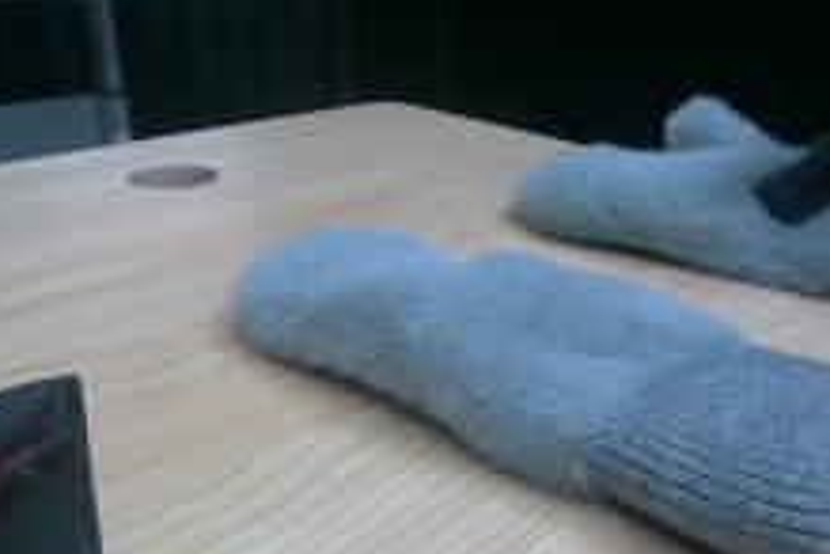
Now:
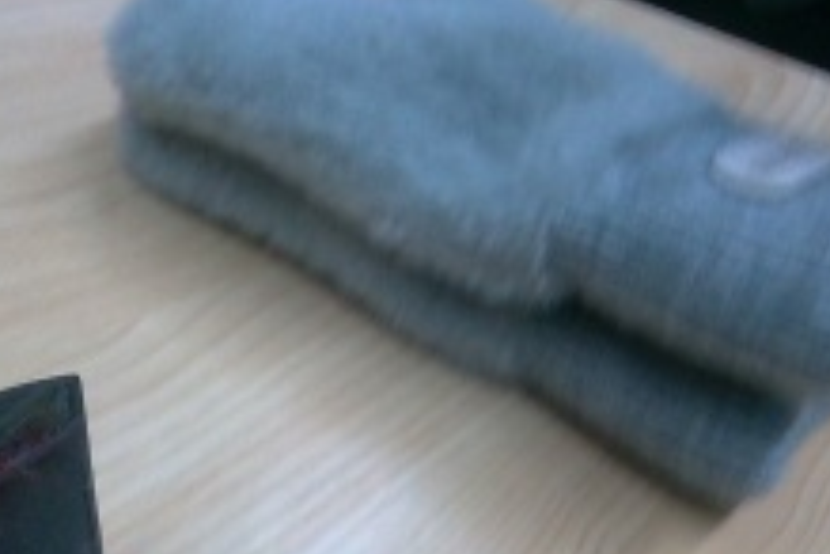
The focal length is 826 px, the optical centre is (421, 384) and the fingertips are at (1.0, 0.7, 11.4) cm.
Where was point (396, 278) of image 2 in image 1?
[469, 417]
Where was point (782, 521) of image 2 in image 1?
out of view
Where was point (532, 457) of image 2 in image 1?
out of view
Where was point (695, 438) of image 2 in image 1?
[757, 523]
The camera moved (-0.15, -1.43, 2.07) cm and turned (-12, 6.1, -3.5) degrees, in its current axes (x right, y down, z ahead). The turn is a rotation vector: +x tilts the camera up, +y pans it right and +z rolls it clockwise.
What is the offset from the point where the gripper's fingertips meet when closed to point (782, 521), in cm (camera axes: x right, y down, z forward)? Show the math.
In image 1: out of view, so can't triangulate
Estimated depth: about 18.1 cm
Right of the camera = (x - centre x) * depth / focal length = (782 - 421) * 18.1 / 826 = 7.9 cm
Down from the camera = (y - centre y) * depth / focal length = (521 - 384) * 18.1 / 826 = 3.0 cm
Offset = (right, down, depth) - fingertips = (7.9, 3.0, 18.1) - (1.0, 0.7, 11.4) = (6.9, 2.3, 6.7) cm
Between the fingers? no
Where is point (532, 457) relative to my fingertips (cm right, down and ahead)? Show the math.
In image 1: out of view, so can't triangulate
Estimated depth: about 18.5 cm
Right of the camera = (x - centre x) * depth / focal length = (532 - 421) * 18.5 / 826 = 2.5 cm
Down from the camera = (y - centre y) * depth / focal length = (457 - 384) * 18.5 / 826 = 1.6 cm
Offset = (right, down, depth) - fingertips = (2.5, 1.6, 18.5) - (1.0, 0.7, 11.4) = (1.5, 0.9, 7.1) cm
Between the fingers? no
